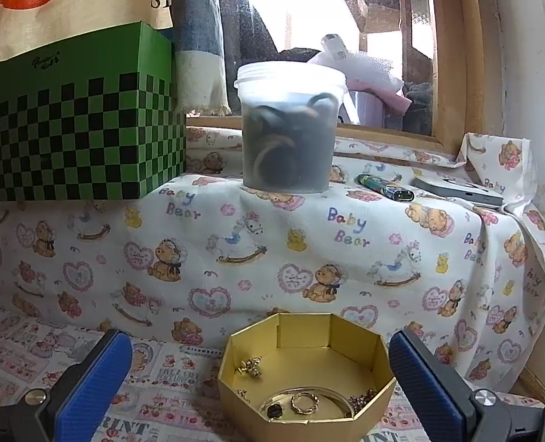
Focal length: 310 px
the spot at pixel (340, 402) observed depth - 7.8 inches
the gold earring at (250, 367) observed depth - 9.2 inches
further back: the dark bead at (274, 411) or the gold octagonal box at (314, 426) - The dark bead
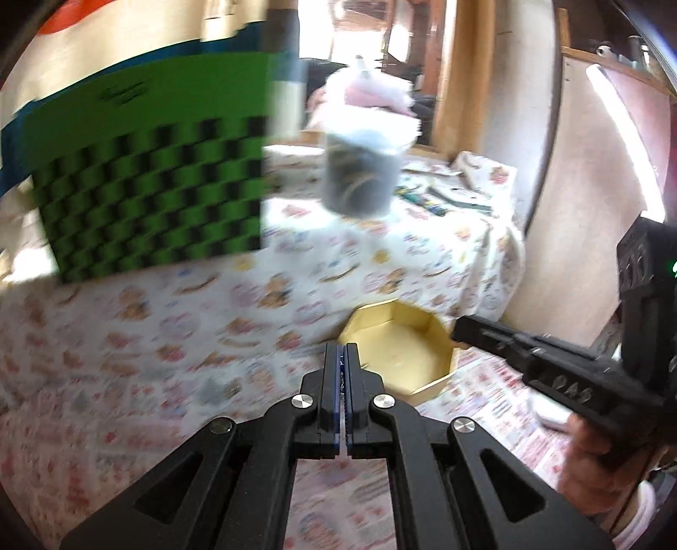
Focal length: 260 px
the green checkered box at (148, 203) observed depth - 4.8 inches
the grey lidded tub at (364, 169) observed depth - 8.5 inches
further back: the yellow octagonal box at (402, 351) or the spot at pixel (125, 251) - The yellow octagonal box at (402, 351)
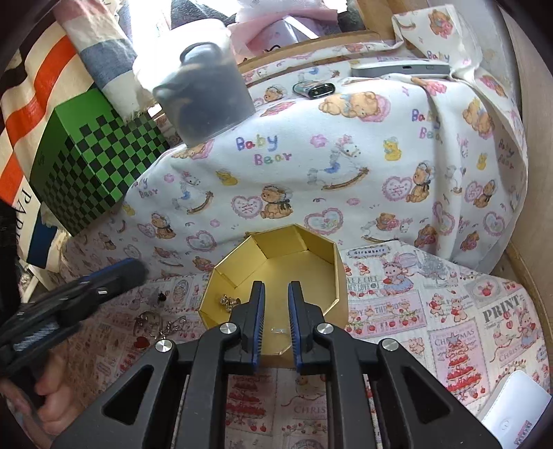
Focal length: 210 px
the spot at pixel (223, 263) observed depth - 8.2 inches
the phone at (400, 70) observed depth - 4.6 inches
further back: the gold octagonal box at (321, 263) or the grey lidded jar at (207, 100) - The gold octagonal box
